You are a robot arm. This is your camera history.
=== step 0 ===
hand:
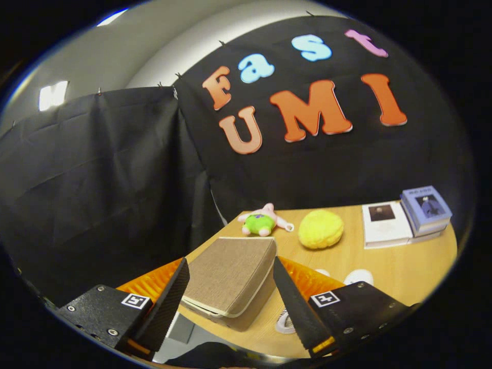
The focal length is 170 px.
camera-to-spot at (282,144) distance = 91 cm
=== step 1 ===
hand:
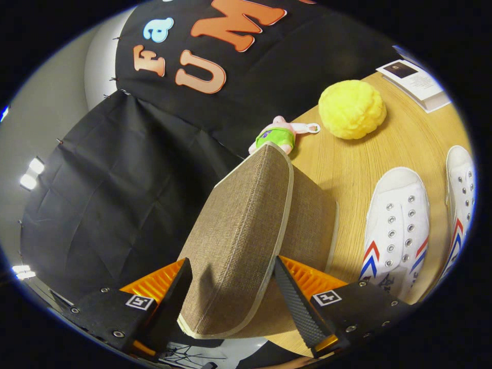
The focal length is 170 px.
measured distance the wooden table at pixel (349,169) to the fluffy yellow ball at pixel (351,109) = 13 cm
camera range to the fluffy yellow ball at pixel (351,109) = 24 cm
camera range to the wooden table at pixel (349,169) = 28 cm
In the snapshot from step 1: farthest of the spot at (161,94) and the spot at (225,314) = The spot at (161,94)
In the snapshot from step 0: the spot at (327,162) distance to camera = 79 cm
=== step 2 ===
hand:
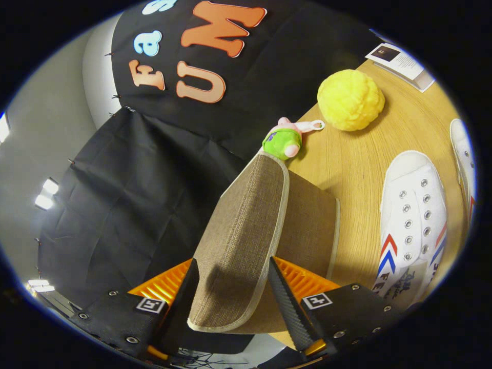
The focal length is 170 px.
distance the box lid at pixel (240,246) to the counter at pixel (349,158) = 29 cm
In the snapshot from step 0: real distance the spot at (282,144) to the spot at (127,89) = 140 cm
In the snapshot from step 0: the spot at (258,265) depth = 33 cm
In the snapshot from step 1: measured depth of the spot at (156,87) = 87 cm
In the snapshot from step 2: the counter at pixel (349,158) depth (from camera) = 29 cm
